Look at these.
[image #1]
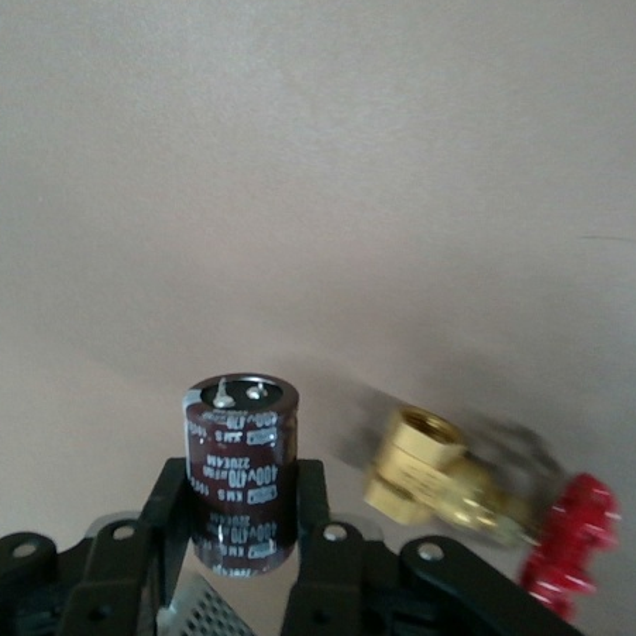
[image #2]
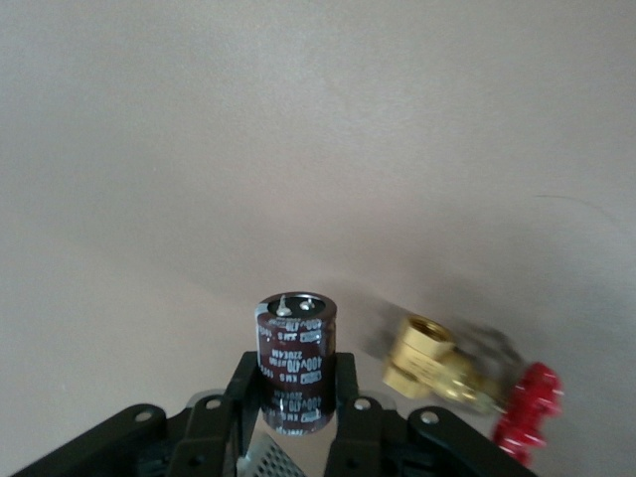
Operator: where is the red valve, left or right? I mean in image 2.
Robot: Right
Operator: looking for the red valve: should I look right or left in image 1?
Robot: Right
